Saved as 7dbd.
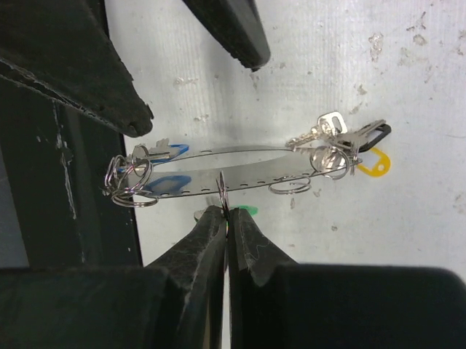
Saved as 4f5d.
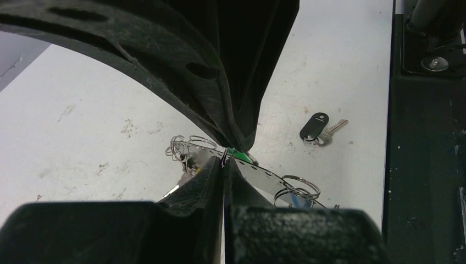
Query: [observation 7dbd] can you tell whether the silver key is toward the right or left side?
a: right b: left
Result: a
